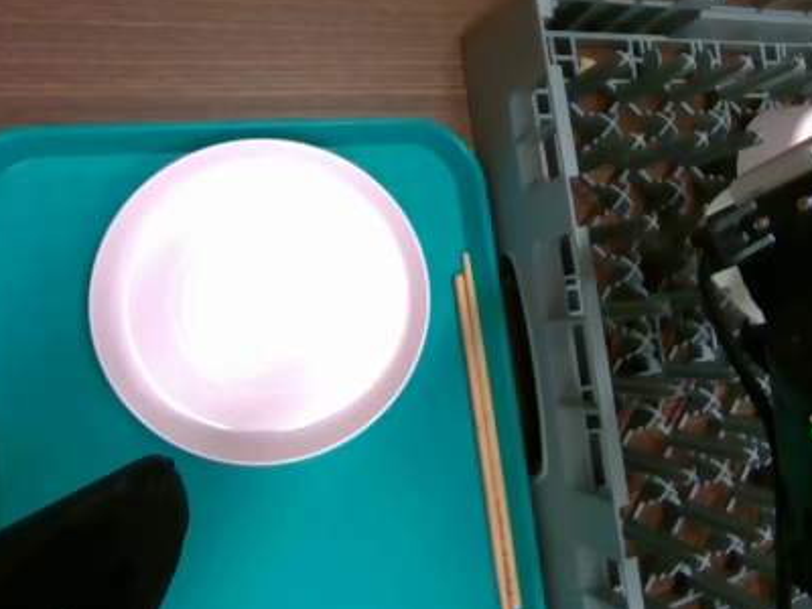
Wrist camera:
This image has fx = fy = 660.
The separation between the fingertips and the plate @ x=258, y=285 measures 330 mm.
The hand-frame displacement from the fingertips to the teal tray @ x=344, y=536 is 95 mm left, 256 mm down and 213 mm forward.
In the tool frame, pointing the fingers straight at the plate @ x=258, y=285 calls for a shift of 144 mm left and 115 mm down.
